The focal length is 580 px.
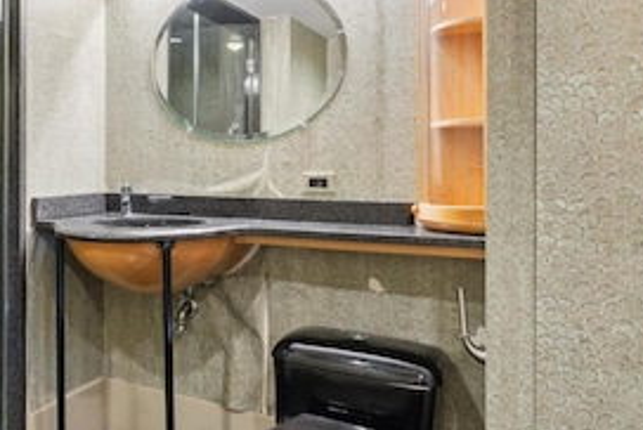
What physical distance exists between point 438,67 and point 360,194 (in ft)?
1.75

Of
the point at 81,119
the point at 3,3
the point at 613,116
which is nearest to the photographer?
the point at 613,116

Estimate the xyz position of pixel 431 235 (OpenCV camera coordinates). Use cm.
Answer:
(29, 5, 176)

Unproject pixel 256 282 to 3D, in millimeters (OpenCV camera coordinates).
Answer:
(-273, 252, 2271)

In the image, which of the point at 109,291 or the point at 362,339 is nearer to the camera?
the point at 362,339

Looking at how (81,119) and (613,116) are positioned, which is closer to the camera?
(613,116)

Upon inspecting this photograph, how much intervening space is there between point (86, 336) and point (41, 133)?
0.88 metres

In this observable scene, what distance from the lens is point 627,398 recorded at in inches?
57.3

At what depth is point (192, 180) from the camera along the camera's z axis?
2345 mm

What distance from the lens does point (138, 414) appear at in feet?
8.07

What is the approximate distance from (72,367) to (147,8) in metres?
1.53

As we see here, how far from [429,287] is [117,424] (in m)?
1.47

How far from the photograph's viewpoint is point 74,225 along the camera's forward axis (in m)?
1.97

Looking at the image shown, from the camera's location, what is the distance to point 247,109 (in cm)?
224

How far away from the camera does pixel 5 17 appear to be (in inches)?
77.3

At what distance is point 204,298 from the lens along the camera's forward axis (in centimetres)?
234

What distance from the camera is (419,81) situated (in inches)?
74.4

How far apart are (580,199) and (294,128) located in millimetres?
1051

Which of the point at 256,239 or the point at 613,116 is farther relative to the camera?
the point at 256,239

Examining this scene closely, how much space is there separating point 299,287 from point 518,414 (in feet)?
2.92

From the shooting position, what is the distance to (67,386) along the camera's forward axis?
2.29m

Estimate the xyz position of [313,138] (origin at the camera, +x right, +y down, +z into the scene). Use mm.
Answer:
(-51, -293, 2178)

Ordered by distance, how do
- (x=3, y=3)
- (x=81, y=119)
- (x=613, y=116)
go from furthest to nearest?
(x=81, y=119) → (x=3, y=3) → (x=613, y=116)
